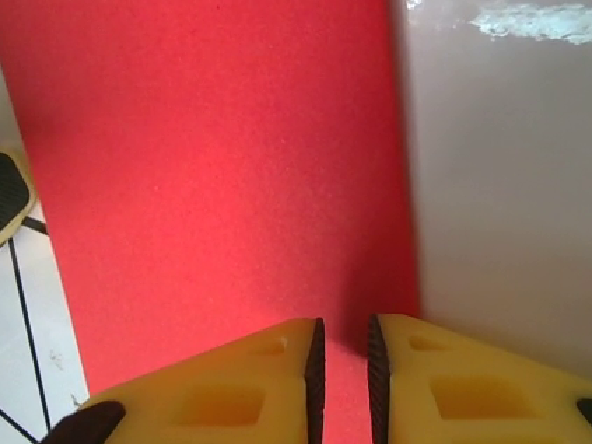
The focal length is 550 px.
> How would the gripper need to translate, in its own coordinates, for its tips to touch the paper seen at 196,79? Roughly is fine.
Left by 3 centimetres, up by 4 centimetres and forward by 3 centimetres.
